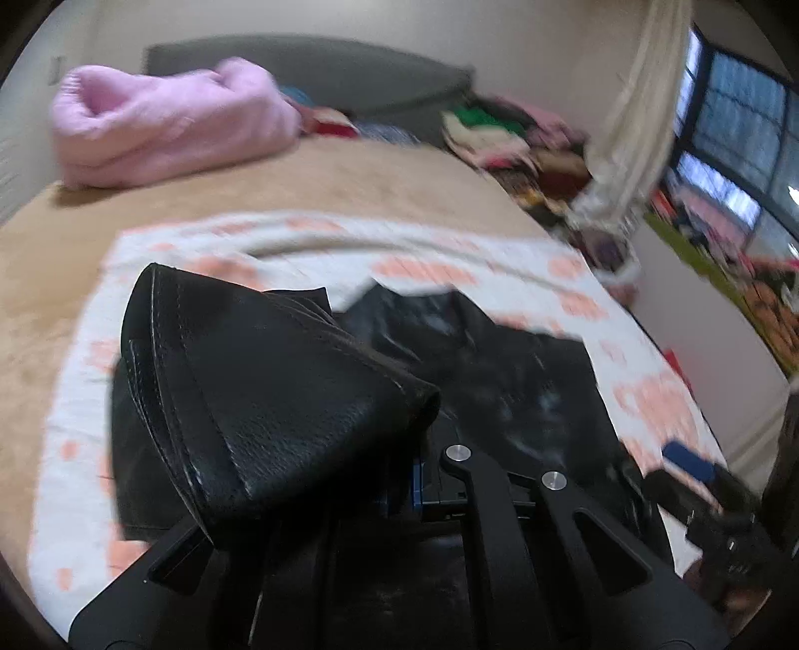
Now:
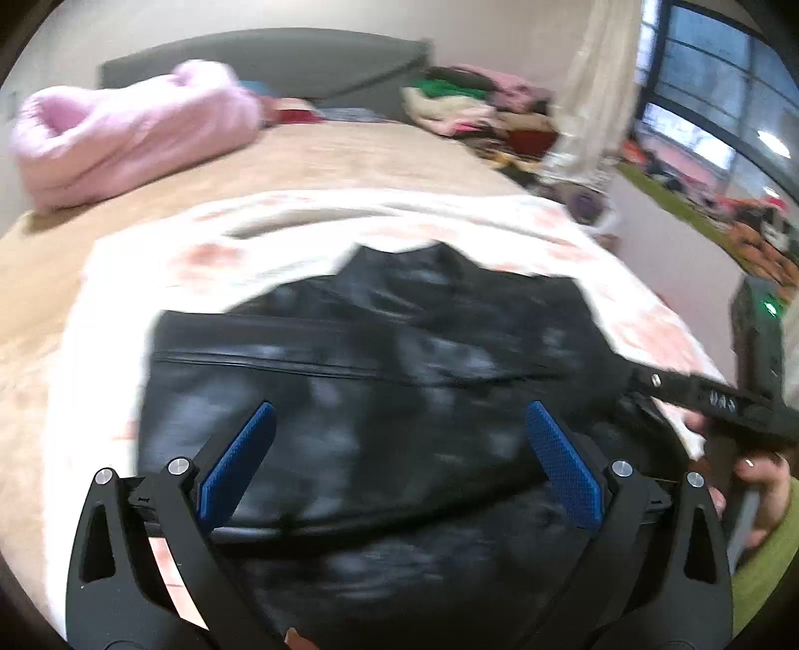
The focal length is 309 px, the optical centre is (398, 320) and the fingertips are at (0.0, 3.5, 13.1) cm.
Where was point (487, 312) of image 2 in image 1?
[488, 368]
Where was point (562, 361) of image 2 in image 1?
[553, 427]
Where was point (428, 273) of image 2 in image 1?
[436, 321]
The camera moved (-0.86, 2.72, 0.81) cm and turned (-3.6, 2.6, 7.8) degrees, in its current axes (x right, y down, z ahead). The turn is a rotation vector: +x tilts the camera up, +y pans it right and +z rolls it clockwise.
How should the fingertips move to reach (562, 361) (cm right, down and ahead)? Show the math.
Same point in image 1: (553, 427)
Lens distortion: too large to triangulate
Depth by eye: about 27.3 cm
Right of the camera: about 16.1 cm
Down from the camera: about 4.1 cm
Offset = (right, down, depth) - fingertips = (16.1, 4.1, 27.3) - (0.0, 3.5, 13.1) = (16.1, 0.6, 14.2) cm
If I closed now, would that point be between the fingertips? no
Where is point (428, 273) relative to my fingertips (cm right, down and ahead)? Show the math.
Same point in image 1: (436, 321)
Lens distortion: small
With the camera's turn undone = (436, 321) rotated by (3.6, -2.6, -7.8) degrees = (420, 297)
Shift in y = 297 - 273 = 24 px
Pixels from centre = 297 - 320 = -23 px
Depth = (focal length * move down - pixels from centre * move ahead) / shift = (309 * 2.72 - (-23) * 0.81) / 24 = (840.48 - (-18.63)) / 24 = 859.11 / 24 = 35.8 cm
Right of the camera = (x - centre x) * depth / focal length = (428 - 398) * 35.8 / 309 = 3.5 cm
Down from the camera = (y - centre y) * depth / focal length = (273 - 320) * 35.8 / 309 = -5.4 cm
Offset = (right, down, depth) - fingertips = (3.5, -5.4, 35.8) - (0.0, 3.5, 13.1) = (3.5, -8.9, 22.7) cm
If I closed now, would that point be between the fingertips? no
